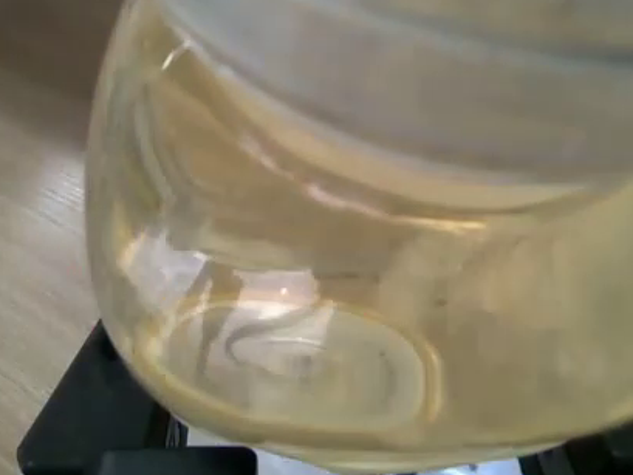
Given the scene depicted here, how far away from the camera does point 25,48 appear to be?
1.899 feet

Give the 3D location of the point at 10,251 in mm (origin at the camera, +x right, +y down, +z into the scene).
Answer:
(-282, 13, 449)

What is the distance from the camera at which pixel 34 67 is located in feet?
1.839

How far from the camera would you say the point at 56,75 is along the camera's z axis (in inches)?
21.69

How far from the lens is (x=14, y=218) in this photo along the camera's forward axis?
46.5 centimetres

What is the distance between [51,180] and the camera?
482 mm

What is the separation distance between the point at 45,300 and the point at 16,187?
13.6 cm

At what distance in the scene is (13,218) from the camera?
465 mm

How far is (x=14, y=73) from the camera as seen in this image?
0.561 meters

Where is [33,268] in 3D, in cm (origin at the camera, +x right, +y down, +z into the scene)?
(-25.3, 2.8, 43.8)

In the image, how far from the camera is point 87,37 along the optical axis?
1.884ft

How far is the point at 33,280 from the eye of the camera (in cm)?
43.2

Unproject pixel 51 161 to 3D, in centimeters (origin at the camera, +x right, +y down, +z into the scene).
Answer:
(-26.6, -7.6, 49.3)
